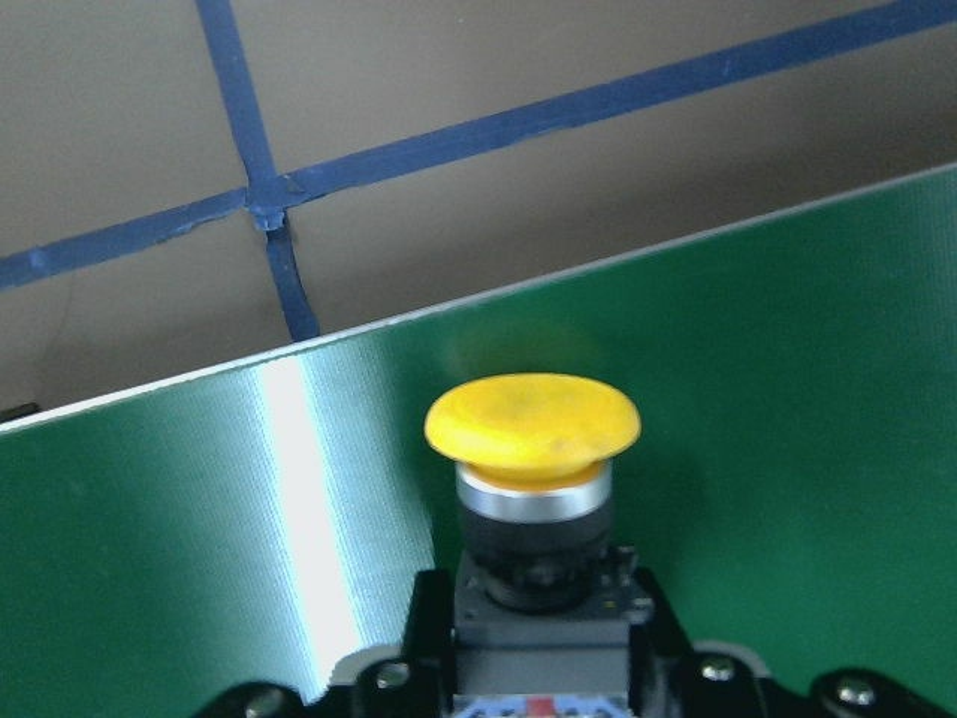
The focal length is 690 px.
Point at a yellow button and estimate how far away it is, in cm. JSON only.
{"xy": [533, 433], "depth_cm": 13.4}
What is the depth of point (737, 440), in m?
0.150
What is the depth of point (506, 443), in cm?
13.2
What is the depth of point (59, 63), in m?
0.211
